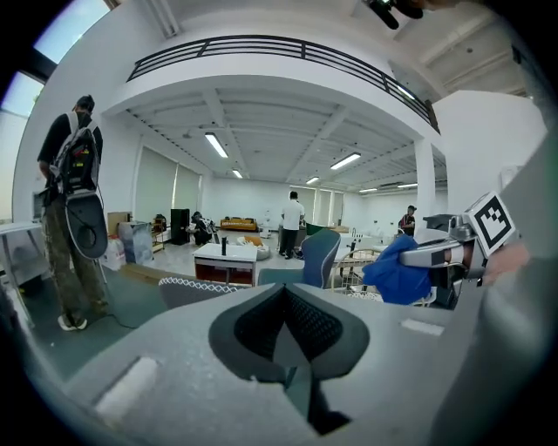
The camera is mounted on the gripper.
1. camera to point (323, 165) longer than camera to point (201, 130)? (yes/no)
yes
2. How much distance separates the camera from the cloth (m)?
approximately 0.16m
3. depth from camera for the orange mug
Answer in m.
not in frame
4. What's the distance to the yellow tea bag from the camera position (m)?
not in view
